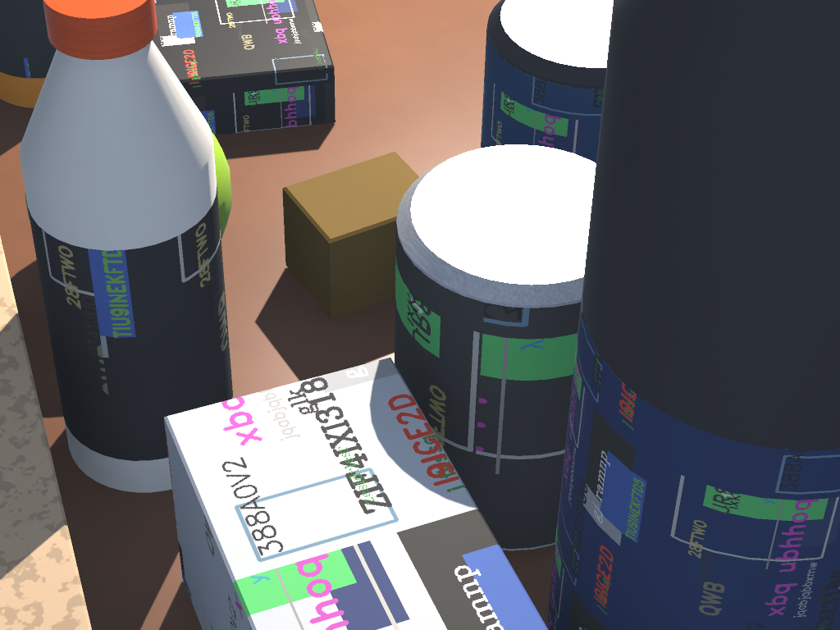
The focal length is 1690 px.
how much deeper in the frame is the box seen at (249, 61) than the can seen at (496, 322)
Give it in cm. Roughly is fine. 22 cm
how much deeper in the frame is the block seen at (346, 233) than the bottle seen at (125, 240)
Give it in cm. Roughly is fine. 11 cm
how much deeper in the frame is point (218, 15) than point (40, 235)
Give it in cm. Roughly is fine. 23 cm
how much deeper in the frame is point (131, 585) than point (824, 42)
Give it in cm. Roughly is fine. 22 cm
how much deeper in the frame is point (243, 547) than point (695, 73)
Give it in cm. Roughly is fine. 13 cm
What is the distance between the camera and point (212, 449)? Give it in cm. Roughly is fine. 47 cm
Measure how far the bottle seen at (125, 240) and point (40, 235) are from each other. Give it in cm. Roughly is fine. 3 cm
